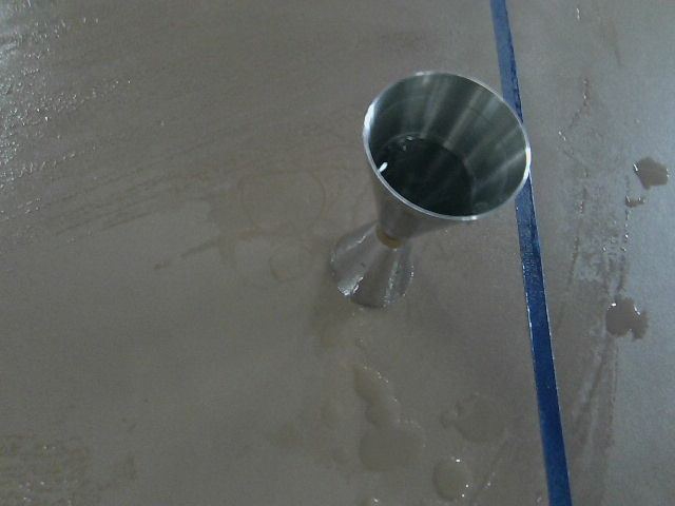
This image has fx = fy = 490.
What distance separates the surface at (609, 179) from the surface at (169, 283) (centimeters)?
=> 24.3cm
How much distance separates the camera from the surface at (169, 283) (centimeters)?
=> 22.8cm
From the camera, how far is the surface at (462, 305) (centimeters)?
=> 24.2cm
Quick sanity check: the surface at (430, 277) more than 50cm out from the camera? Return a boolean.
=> false
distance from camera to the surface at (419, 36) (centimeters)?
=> 29.2cm
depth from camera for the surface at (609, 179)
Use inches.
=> 10.9in
